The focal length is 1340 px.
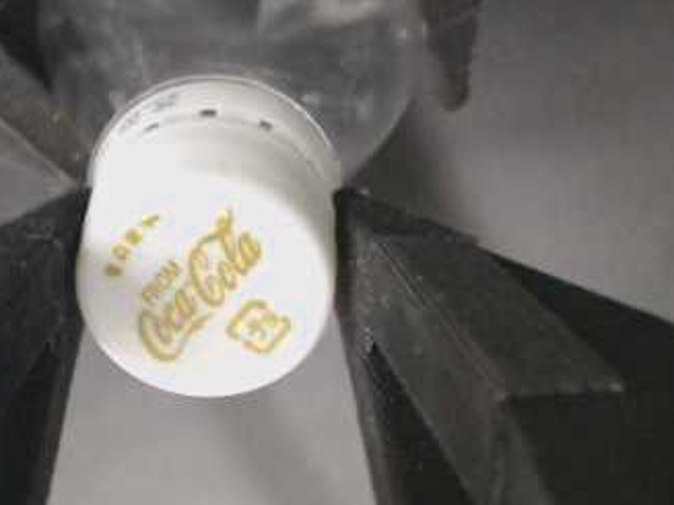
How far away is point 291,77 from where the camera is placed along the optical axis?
0.21m

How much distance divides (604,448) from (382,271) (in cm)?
4.9

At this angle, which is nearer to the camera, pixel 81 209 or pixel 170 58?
pixel 81 209

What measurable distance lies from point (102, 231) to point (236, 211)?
0.60 inches

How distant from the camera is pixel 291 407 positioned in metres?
0.40

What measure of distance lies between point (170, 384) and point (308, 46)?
76 mm

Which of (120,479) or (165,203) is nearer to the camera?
(165,203)

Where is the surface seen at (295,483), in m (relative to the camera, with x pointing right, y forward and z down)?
(-0.013, 0.410, 0.070)

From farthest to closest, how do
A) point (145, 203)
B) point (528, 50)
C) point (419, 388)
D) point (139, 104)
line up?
point (528, 50)
point (139, 104)
point (145, 203)
point (419, 388)

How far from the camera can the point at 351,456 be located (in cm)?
40.5

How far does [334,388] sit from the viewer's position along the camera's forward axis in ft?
1.29

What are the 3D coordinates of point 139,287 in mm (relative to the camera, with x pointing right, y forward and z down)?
(-22, 151, 4)

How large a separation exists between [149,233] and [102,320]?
13mm

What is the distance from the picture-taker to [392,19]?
22.3cm

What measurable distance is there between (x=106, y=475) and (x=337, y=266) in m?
0.27

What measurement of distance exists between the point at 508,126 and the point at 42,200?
0.418 ft

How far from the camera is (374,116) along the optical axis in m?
0.23

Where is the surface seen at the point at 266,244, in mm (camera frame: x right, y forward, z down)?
(-8, 149, -1)

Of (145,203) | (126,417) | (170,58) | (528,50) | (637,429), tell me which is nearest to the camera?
(637,429)

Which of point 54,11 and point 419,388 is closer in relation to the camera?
point 419,388

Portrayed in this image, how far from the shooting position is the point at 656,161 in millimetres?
359

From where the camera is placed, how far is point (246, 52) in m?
0.21

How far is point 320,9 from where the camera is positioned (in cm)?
21.4
